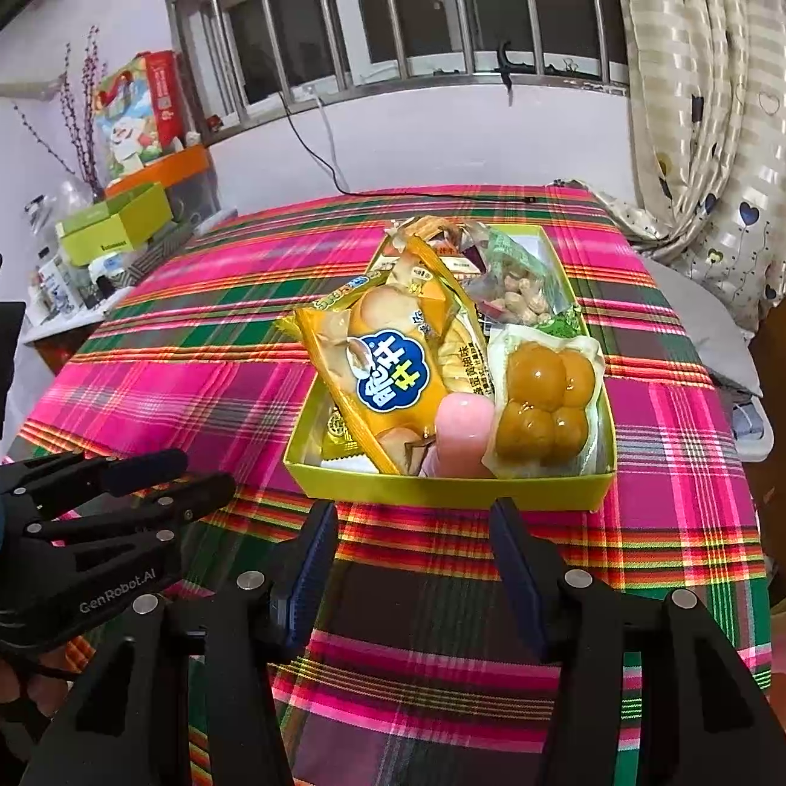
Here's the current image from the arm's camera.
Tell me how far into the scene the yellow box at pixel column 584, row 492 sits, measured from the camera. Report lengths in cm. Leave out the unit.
14.6
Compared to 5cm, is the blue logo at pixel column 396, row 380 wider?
nope
